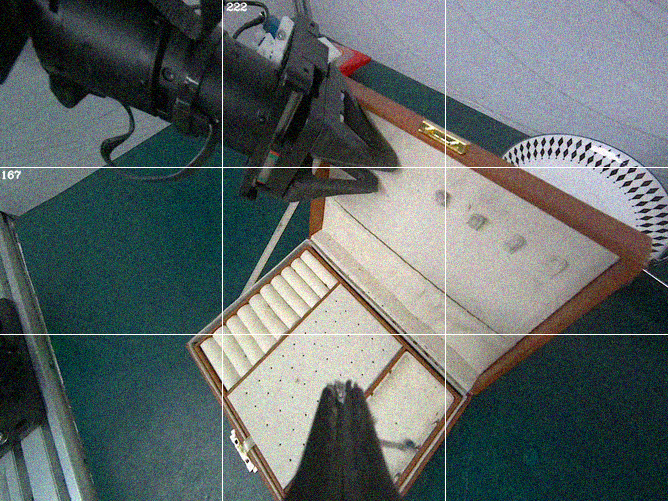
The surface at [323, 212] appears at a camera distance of 13.1 inches.
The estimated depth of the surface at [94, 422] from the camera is 13.0 inches.
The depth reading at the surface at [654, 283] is 13.7 inches.
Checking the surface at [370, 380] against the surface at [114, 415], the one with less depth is the surface at [370, 380].
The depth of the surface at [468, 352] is 10.4 inches.
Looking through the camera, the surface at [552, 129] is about 18.1 inches away.
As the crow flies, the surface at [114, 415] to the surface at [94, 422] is 0.9 inches.
